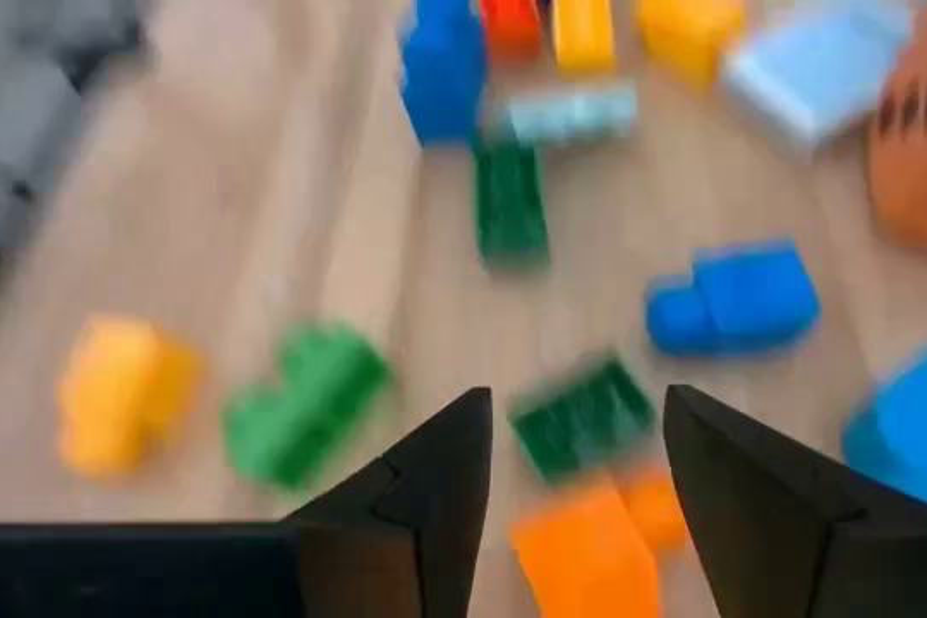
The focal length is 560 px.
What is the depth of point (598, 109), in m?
0.264
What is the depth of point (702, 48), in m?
0.278
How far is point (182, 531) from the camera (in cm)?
3.5
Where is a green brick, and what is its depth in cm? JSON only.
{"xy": [579, 423], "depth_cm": 20.0}
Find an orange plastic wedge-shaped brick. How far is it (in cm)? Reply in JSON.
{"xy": [582, 551], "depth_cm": 17.0}
